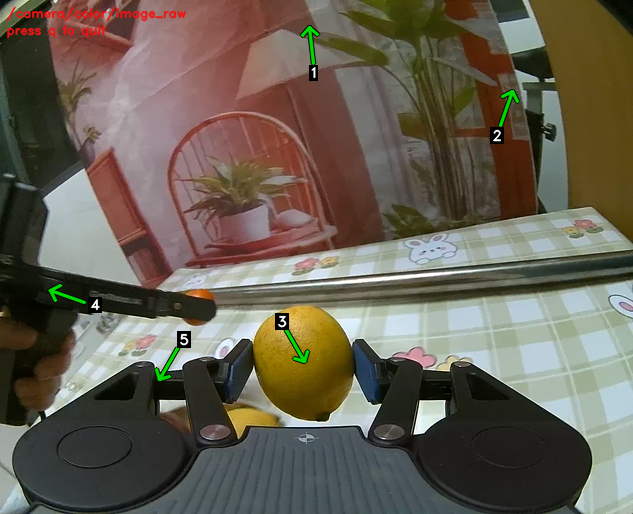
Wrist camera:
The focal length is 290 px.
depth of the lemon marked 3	12.1 cm
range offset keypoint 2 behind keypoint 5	32.3 cm
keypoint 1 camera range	44.9 cm
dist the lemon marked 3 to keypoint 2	66.7 cm
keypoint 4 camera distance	13.1 cm
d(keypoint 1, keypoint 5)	66.0 cm
